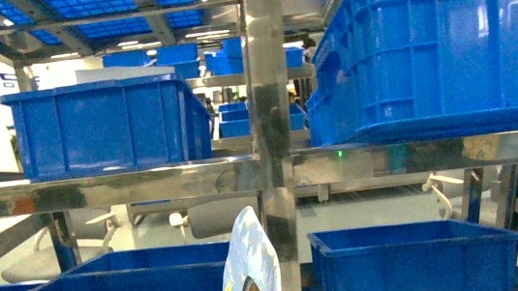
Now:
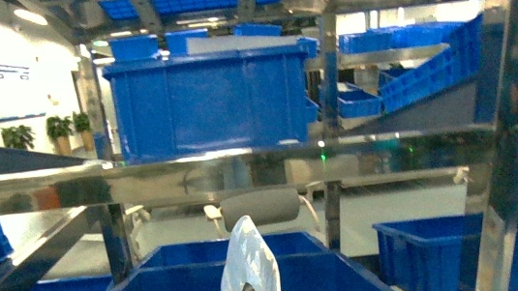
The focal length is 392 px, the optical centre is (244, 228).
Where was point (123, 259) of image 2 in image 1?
[69, 265]
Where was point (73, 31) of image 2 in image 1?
[10, 56]
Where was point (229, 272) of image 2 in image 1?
moved
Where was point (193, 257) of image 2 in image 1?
[135, 263]
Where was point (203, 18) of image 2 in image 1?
[129, 42]
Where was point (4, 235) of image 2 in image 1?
out of view
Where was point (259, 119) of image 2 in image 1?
[139, 141]
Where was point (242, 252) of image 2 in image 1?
moved
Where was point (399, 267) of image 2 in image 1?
[321, 275]
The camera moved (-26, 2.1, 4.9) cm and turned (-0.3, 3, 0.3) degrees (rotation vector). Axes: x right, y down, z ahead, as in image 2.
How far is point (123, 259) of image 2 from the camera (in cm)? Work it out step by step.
Match in image 1: (69, 265)
Lens distortion: small
Corrected for the turn = (69, 265) rotated by (0.3, -3, -0.3) degrees = (44, 265)
Parallax in x = 44 - 123 = -79 px
Pixels from centre = 44 - 244 = -200 px
Depth = (focal length * move right - pixels from centre * move ahead) / parallax = (392 * (-26) - (-200) * 4.9) / (-79) = (-10192 - (-980)) / (-79) = -9212 / (-79) = 116.6 cm
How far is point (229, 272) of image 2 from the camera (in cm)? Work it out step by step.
Match in image 1: it moved, so can't triangulate
Estimated depth: about 17.2 cm
